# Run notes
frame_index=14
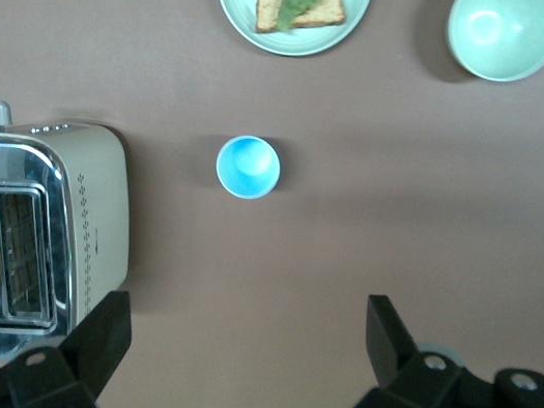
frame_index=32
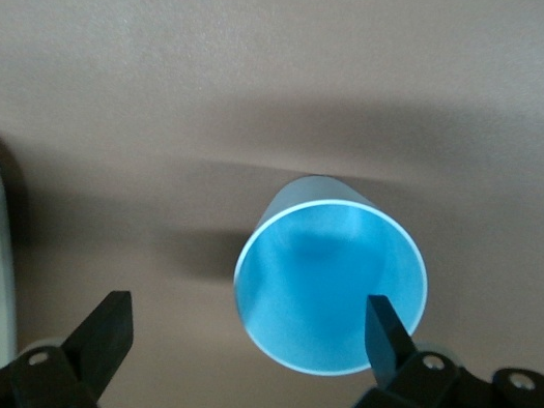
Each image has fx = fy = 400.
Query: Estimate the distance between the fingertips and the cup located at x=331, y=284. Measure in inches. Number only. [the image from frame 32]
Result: 2.7
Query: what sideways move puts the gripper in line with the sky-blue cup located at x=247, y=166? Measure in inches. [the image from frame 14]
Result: 1.1 left
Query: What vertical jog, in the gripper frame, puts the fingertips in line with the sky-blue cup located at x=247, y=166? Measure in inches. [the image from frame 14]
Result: 1.0 up
